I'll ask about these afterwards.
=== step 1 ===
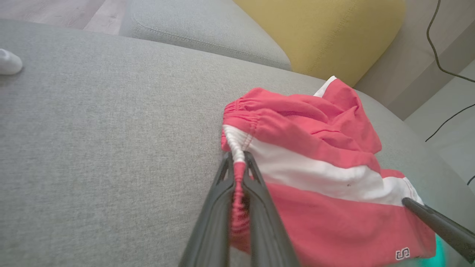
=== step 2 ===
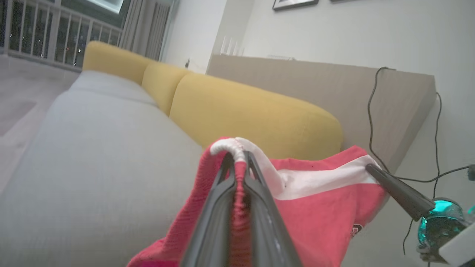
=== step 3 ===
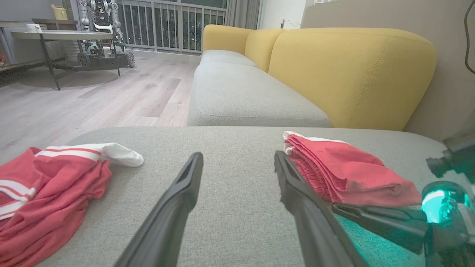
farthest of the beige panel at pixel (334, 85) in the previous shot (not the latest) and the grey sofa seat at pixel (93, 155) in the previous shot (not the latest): the beige panel
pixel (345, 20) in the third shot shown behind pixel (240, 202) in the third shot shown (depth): 91 cm
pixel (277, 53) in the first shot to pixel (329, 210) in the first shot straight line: 64 cm
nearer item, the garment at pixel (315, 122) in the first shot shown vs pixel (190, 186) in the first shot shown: pixel (190, 186) in the first shot shown
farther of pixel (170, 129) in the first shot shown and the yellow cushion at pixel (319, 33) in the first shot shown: the yellow cushion at pixel (319, 33) in the first shot shown
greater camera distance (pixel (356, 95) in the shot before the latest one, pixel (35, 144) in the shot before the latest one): pixel (356, 95) in the shot before the latest one
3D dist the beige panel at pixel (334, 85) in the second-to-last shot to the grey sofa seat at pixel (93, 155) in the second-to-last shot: 90 cm
